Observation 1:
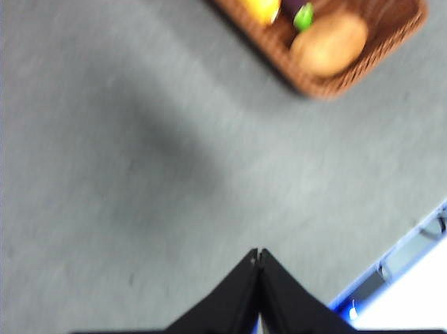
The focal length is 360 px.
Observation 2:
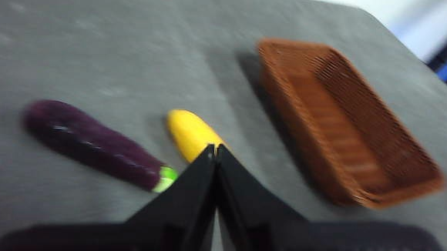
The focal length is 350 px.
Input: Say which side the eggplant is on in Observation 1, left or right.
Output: right
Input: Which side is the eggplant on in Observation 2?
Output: left
